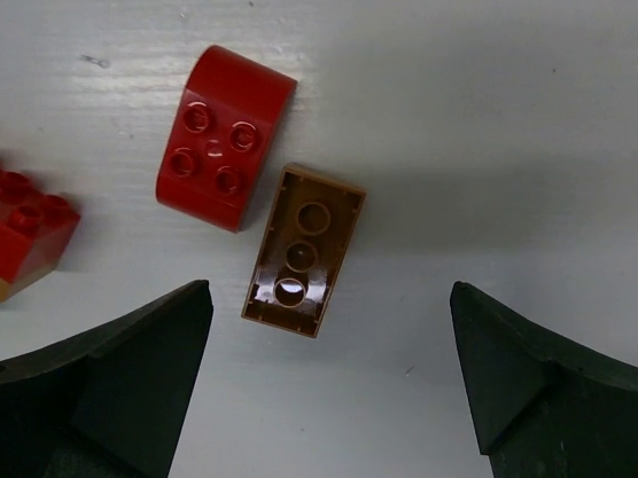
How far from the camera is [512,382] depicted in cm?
9.4

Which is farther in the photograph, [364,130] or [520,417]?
[364,130]

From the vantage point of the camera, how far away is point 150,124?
0.568ft

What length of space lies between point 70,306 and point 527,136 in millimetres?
201

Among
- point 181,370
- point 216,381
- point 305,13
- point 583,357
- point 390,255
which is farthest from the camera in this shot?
point 216,381

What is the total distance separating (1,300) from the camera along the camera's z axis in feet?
0.545

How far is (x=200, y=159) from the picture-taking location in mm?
157

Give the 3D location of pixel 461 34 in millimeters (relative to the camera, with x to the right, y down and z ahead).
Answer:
(51, -73, 157)

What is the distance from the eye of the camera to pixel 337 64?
0.162 metres

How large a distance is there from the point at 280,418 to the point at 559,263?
143 millimetres

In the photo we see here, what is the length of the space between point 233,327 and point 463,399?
11.0 centimetres

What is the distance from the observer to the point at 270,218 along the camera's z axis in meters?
0.167

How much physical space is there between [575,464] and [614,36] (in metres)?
0.153

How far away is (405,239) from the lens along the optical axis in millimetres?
181

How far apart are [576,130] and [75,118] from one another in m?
0.190

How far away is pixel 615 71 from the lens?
0.157m

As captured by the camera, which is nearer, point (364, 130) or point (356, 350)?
point (364, 130)

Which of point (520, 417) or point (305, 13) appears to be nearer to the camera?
point (520, 417)

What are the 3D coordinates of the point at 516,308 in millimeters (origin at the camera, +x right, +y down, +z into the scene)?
(85, 30, 188)

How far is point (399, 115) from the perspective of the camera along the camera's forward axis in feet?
0.546

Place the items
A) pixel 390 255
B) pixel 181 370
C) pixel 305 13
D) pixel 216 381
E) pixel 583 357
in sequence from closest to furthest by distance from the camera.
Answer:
pixel 583 357
pixel 181 370
pixel 305 13
pixel 390 255
pixel 216 381

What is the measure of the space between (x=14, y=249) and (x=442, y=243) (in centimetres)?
15.6

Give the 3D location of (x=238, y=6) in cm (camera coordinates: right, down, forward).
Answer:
(-2.8, -8.2, 15.8)
